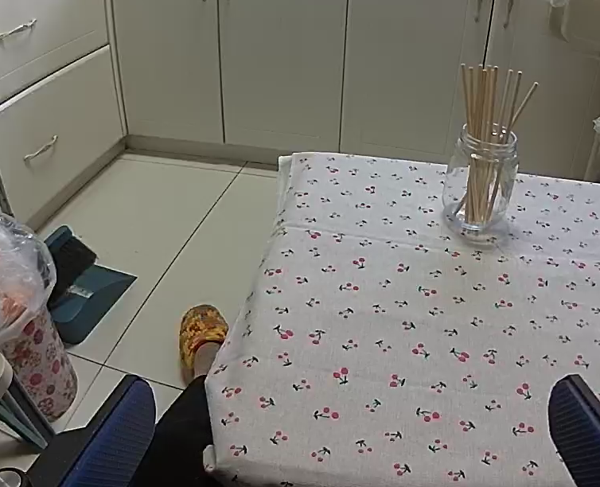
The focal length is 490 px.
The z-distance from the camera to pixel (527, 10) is 103.0 centimeters.
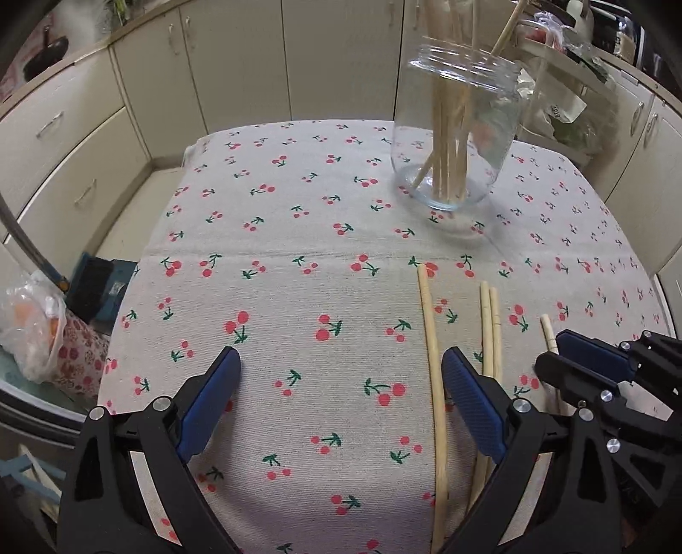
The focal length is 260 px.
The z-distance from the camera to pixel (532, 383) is 10.7 centimeters.
